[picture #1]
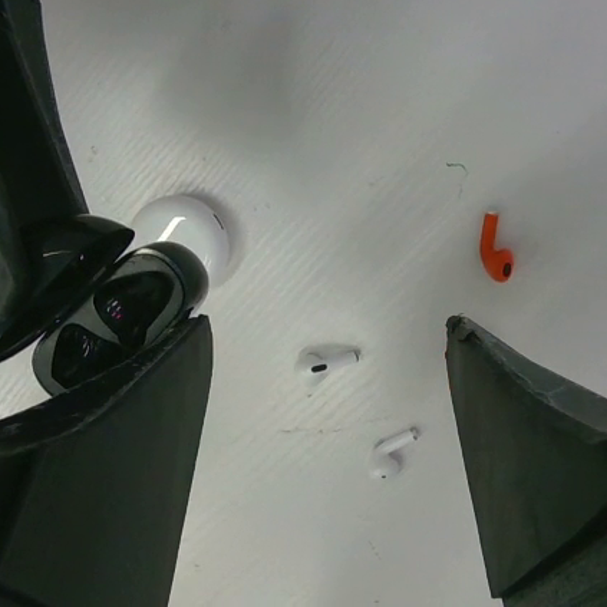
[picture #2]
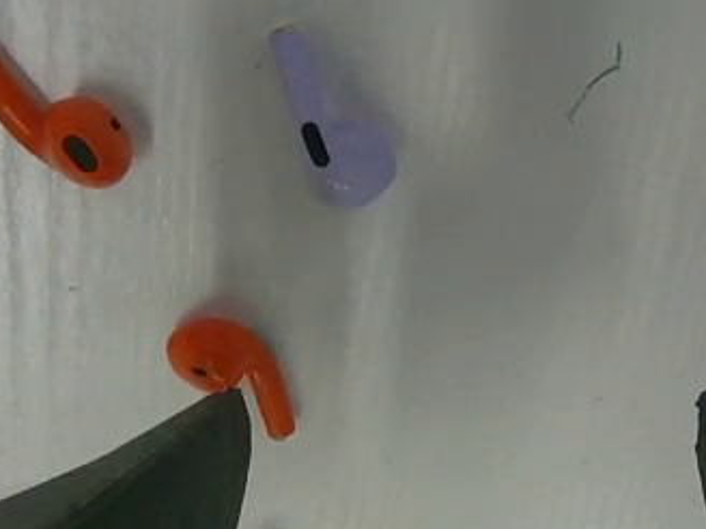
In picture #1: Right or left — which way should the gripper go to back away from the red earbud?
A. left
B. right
A
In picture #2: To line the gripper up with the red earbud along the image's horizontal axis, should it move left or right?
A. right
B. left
B
